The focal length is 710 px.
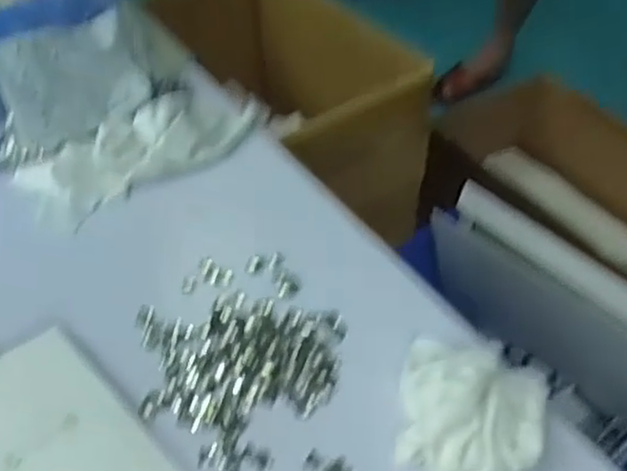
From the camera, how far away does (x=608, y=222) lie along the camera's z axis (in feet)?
3.541

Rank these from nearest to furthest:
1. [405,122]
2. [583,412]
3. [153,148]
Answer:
[153,148] < [405,122] < [583,412]

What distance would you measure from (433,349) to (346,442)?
6.3cm

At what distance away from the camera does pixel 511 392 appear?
342 mm

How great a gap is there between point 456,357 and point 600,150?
84.5 cm

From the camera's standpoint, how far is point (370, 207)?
77.5 centimetres

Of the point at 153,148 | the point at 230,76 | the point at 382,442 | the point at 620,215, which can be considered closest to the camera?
the point at 382,442

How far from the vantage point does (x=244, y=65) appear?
0.933 m

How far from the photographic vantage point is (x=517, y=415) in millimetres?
333

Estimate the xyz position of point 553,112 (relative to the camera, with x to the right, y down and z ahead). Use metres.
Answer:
(0.350, -0.181, 1.136)

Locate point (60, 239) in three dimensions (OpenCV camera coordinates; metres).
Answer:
(-0.155, 0.002, 0.418)

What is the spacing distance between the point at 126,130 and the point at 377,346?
0.223 m

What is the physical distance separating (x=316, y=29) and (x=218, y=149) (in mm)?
424

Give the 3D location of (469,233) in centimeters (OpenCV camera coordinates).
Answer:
(17.2, -0.1, 84.3)

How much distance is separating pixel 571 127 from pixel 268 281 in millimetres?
846

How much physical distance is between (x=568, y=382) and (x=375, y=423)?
56.3cm

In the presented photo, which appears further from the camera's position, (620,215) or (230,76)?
(620,215)

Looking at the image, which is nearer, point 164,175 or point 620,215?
point 164,175

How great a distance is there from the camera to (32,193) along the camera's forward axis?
441 mm

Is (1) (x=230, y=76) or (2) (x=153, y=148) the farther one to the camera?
(1) (x=230, y=76)

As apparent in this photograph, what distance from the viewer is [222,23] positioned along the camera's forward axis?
887 mm

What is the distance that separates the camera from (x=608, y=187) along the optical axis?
1106mm

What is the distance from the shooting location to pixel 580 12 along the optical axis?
1.581 meters
